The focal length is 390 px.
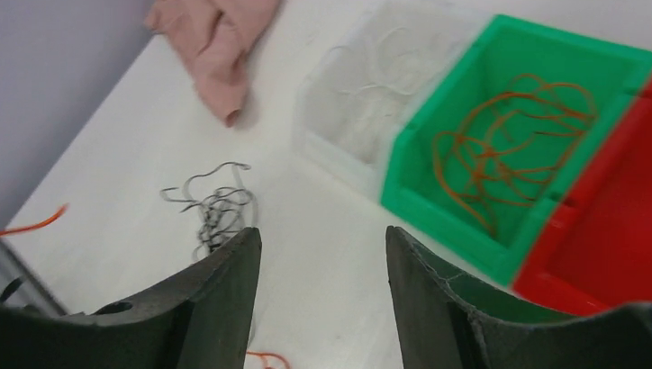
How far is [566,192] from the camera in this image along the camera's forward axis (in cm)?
23.9

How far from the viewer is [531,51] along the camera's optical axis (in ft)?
1.02

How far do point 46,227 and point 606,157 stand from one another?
0.67 m

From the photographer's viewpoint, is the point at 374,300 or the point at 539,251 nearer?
the point at 539,251

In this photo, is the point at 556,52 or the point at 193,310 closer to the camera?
the point at 193,310

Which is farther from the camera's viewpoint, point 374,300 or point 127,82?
point 127,82

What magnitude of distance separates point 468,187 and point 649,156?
0.13 metres

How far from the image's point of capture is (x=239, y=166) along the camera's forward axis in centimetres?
46.5

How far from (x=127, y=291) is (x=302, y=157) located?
0.26 m

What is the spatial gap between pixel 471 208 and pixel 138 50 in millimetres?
662

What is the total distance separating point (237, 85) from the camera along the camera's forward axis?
0.50 metres

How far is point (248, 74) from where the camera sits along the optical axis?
21.09 inches

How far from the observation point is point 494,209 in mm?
327

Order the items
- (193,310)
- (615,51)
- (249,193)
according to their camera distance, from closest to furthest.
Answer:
(193,310)
(615,51)
(249,193)

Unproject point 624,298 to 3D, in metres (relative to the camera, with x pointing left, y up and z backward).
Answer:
(-0.207, -0.079, -0.267)

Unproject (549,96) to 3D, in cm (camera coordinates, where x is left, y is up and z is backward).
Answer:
(-19.0, 7.5, -33.0)

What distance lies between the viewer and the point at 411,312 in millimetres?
107

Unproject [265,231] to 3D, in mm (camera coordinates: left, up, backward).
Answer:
(64, -50, -410)

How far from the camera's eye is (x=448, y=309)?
0.07 metres

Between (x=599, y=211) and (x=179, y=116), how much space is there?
1.656ft

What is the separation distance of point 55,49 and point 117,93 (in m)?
0.11

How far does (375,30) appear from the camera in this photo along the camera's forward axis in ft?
1.24

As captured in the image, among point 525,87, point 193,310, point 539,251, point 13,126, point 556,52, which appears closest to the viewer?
point 193,310
